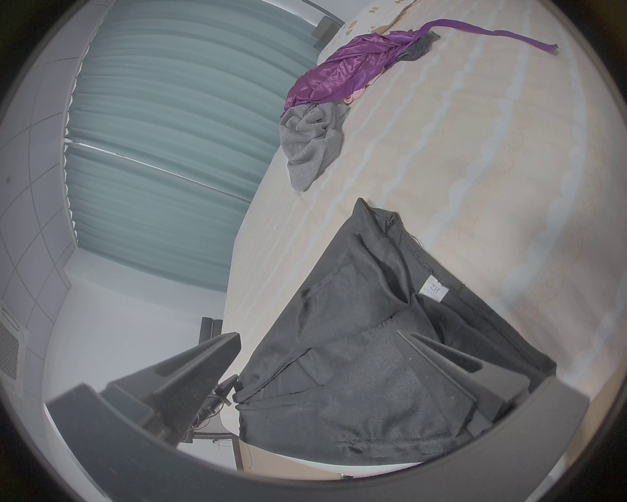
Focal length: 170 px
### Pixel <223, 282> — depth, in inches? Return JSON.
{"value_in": 91.5}

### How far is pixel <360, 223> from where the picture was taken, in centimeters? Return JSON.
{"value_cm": 18.6}

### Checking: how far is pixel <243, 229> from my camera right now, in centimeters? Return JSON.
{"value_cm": 119.5}

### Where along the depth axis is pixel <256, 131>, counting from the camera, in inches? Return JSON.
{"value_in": 47.8}

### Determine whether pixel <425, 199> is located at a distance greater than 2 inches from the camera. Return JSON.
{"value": true}

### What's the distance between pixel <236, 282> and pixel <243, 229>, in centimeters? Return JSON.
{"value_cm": 50.7}

